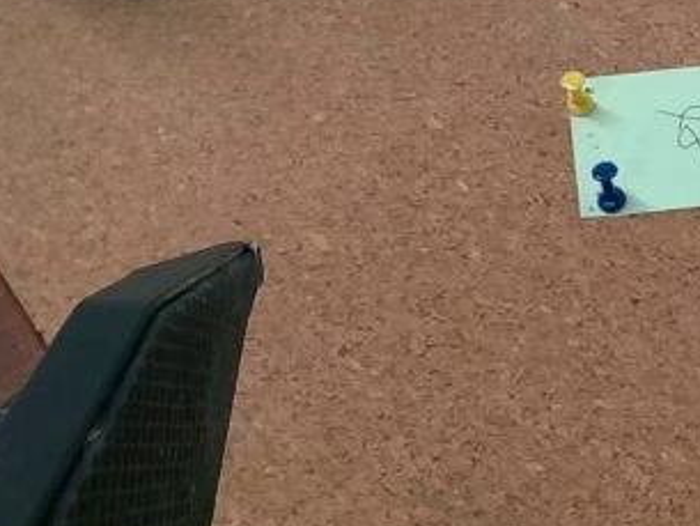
> From the camera, how far is the spot at column 439, row 485?
0.196 m
> Compare the spot at column 572, row 276 with the spot at column 8, row 134: which one is closer to the camera?
The spot at column 572, row 276
> Measure the straight-line distance from the spot at column 439, row 485 to the spot at column 448, row 281.
0.052 m
> How far away from the viewer does the spot at column 79, row 465 sit?
0.067 m
> Let me know the depth of the spot at column 421, row 37.
0.280 m
> Find the distance between the spot at column 448, row 281 and the camera.
0.225 m
> What's the range from the camera to the spot at column 549, row 341?
0.209 m
